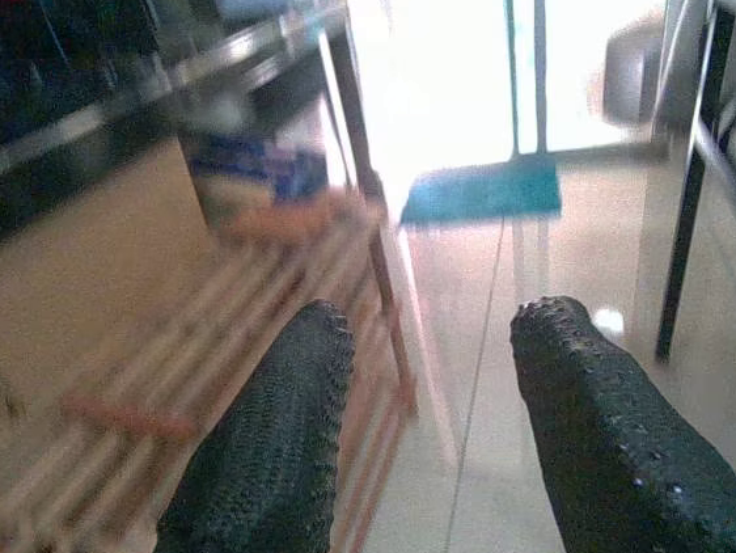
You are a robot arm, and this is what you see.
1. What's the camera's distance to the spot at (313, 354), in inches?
3.2
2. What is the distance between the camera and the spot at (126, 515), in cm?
44.2
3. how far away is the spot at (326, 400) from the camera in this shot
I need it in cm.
7.5
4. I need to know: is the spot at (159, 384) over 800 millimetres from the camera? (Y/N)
N
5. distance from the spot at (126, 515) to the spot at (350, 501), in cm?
50.8
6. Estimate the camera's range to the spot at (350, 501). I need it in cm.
88.6
